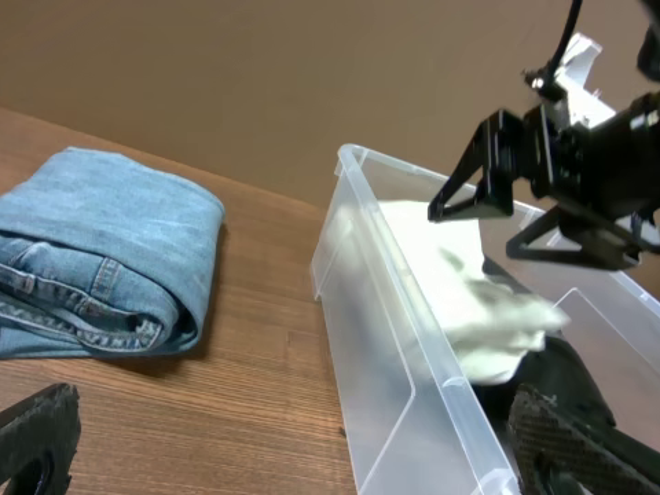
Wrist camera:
Is pixel x=451, y=169 or is pixel x=139, y=318 the farther one from the camera? Tell me briefly.
Answer: Pixel x=451, y=169.
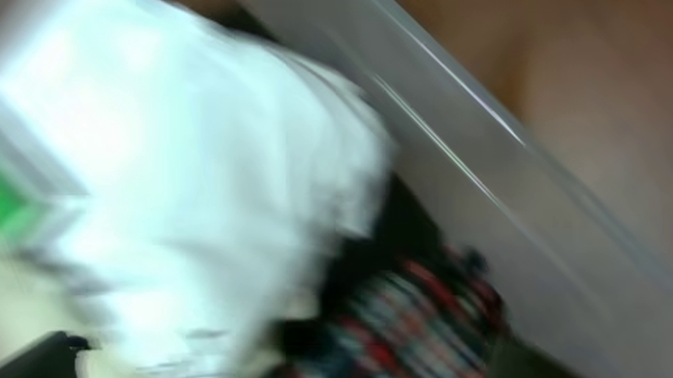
Is pixel x=353, y=58 or is pixel x=72, y=177 the farther one from the camera? Tell me briefly.
Answer: Pixel x=353, y=58.
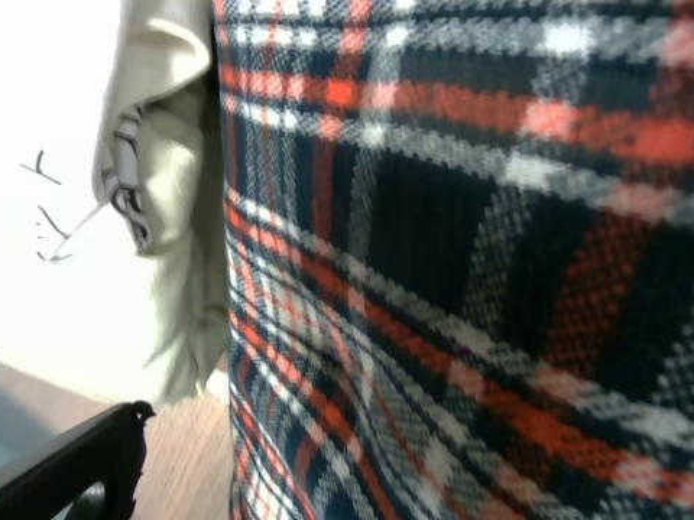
Is pixel x=2, y=416 or is pixel x=48, y=36 the farther one from the camera? Tell me briefly.
Answer: Pixel x=2, y=416.
